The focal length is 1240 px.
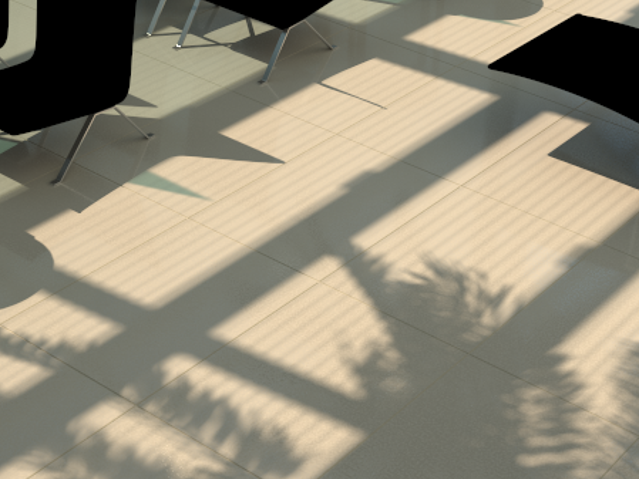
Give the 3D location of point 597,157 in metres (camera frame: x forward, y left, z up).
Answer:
(6.67, -1.49, 0.44)

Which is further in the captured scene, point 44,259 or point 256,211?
point 256,211

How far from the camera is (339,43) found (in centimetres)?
780

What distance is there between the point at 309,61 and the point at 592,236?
2330 mm

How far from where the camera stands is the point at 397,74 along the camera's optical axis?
7455 mm

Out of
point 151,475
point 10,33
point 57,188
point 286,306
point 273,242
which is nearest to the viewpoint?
point 151,475

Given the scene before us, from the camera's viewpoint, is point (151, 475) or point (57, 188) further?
point (57, 188)

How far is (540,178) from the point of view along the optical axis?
255 inches

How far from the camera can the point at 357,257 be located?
582cm

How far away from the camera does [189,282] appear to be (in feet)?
18.5

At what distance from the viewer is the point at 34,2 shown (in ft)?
27.0

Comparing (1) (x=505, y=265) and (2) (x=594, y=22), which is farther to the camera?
(2) (x=594, y=22)

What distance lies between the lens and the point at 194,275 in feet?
18.7

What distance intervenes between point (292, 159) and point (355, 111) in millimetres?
650

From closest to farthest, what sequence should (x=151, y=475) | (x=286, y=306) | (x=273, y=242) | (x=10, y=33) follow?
(x=151, y=475)
(x=286, y=306)
(x=273, y=242)
(x=10, y=33)

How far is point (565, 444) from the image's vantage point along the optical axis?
186 inches

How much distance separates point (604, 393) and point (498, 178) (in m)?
1.75

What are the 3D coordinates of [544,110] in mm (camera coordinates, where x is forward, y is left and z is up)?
(7112, -1276, 726)

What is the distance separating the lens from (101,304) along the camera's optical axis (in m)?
5.48

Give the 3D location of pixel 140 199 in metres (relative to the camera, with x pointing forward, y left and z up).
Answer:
(6.23, 0.88, 0.18)

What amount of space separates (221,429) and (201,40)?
3.58 metres

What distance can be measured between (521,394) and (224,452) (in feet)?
4.07

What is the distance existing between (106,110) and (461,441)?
2724mm
